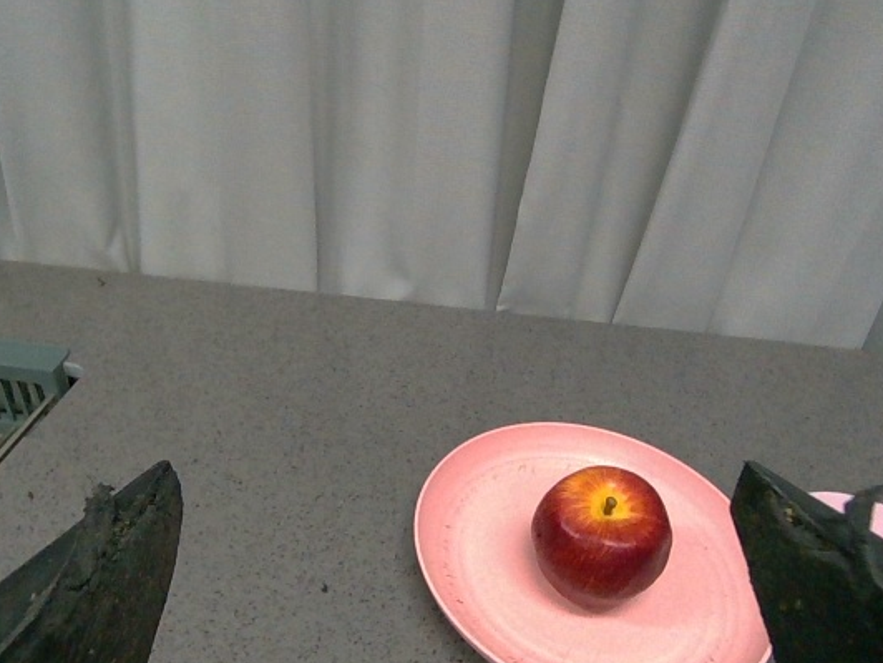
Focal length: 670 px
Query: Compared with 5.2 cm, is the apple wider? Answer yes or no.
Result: yes
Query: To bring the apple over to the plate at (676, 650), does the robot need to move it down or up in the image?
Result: down
